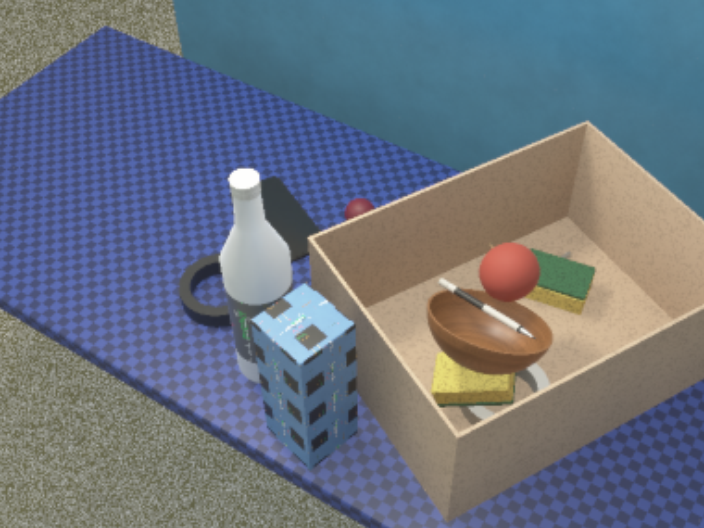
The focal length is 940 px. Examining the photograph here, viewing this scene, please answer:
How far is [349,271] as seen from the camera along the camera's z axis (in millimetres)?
1132

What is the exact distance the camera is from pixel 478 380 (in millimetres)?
1049

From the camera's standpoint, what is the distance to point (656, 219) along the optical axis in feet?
3.715

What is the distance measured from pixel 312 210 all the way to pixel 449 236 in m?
0.229

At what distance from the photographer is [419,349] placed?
1.158 metres

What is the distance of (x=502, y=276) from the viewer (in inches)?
40.77

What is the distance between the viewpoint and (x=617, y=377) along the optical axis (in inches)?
38.72

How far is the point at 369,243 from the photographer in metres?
1.116

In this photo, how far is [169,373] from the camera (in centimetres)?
114.4

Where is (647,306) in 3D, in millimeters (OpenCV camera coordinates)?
(376, 54, 1196)

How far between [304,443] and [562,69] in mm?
703

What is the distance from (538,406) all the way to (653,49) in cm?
59.9

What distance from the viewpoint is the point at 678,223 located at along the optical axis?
1.098 metres

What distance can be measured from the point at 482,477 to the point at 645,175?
0.416 m

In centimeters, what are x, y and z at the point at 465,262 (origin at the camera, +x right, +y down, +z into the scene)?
(15.2, -0.3, 125.0)

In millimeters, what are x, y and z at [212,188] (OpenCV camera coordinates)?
(-202, -110, 1360)
